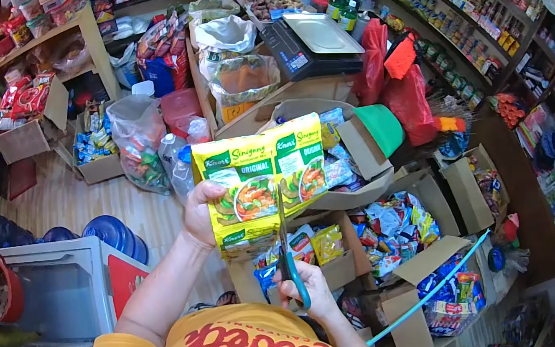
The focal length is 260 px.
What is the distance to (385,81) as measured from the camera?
2.967ft

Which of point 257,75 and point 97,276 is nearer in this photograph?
point 97,276

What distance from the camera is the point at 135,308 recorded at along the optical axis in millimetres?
297

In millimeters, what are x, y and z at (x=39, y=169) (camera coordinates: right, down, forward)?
(-1655, -31, 1213)

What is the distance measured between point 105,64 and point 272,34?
1.197 metres

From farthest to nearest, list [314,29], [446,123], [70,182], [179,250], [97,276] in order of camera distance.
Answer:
[70,182]
[314,29]
[446,123]
[97,276]
[179,250]

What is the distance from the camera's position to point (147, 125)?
119.3 cm

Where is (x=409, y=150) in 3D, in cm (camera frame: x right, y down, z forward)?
(54.8, -9.5, 95.5)

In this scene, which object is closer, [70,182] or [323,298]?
[323,298]

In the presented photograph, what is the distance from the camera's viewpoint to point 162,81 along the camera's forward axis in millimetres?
1455

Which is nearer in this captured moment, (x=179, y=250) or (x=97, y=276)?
(x=179, y=250)

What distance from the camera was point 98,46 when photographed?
4.037ft

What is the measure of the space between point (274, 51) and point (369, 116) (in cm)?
44.5

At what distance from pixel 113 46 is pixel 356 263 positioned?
79.54 inches

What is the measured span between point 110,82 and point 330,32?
144.7cm

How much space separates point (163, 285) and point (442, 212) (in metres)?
1.429

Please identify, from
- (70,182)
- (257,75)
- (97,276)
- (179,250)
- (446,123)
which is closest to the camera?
(179,250)

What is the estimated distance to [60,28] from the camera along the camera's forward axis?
2.946ft

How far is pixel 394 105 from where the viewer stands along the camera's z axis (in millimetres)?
951

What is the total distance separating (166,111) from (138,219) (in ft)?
2.133

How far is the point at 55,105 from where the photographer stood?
0.961 m

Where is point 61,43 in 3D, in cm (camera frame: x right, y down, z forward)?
(-137.5, -87.5, 105.7)

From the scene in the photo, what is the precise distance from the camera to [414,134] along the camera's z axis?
809 mm
